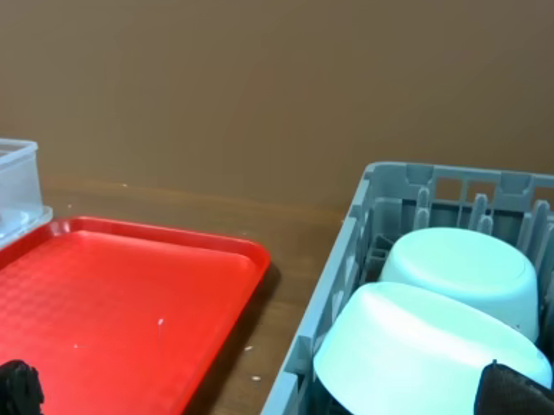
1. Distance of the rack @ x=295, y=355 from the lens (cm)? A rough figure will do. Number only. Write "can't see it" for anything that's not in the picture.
24
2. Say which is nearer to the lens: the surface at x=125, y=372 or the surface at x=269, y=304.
surface at x=125, y=372
